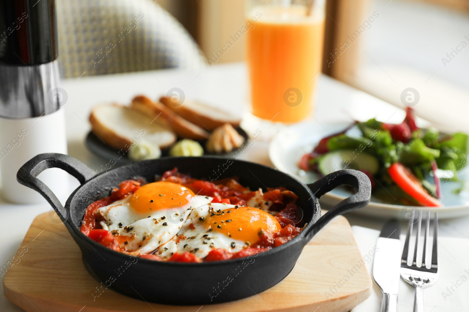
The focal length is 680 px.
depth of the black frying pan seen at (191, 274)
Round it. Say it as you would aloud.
Forty centimetres
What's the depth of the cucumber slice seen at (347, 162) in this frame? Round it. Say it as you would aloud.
Sixty centimetres
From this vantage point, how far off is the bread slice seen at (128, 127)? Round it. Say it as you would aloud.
Sixty-seven centimetres
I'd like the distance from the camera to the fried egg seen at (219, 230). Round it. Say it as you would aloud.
Forty-five centimetres
